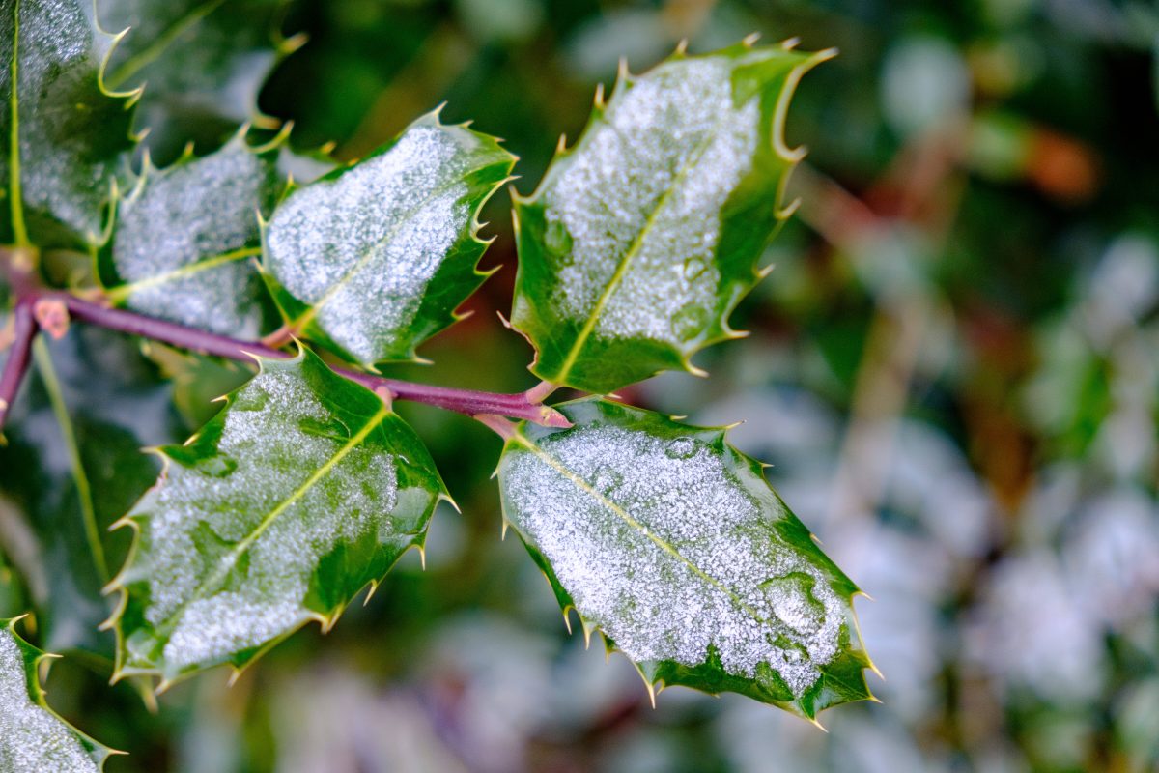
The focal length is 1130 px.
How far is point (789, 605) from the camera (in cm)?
12.4
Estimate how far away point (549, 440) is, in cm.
13.5
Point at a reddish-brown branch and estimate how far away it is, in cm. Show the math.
Position in the image: (262, 350)
Endpoints: (35, 295), (568, 424)
Size in the image = √((568 − 35)² + (424 − 295)²) = 548 px
Real size ≈ 7.0 cm
Distance = focal length × real size / size in the image = 1130 × 7.0 / 548 = 14.4 cm
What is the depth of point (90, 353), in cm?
16.9
